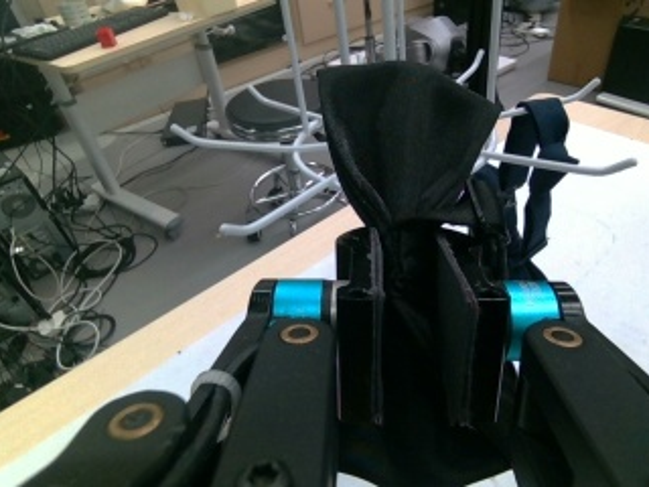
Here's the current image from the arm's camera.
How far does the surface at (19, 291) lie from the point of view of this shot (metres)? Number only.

1.33

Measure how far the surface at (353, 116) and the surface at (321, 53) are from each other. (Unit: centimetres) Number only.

300

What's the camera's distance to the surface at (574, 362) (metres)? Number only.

0.06

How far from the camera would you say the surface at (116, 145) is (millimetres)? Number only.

2264

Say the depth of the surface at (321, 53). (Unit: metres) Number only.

2.84

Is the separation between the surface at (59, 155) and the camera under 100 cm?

no

